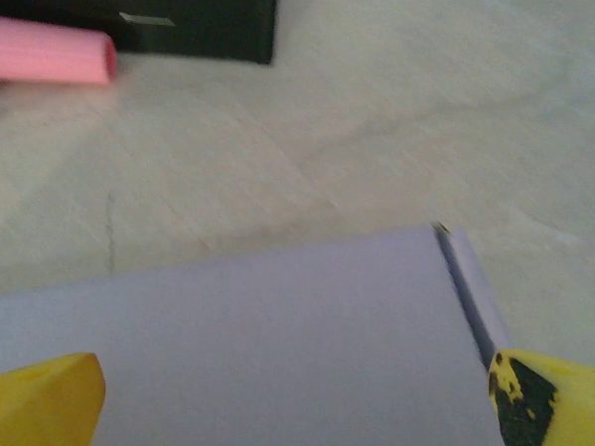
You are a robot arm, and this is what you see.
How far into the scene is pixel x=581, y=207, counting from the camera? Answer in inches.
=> 7.2 in
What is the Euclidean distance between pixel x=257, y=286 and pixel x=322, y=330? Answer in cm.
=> 2.3 cm
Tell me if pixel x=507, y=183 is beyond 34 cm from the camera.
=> no
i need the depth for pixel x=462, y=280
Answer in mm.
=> 124 mm
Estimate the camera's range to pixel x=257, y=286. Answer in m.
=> 0.115 m
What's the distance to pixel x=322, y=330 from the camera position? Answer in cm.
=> 11.2 cm
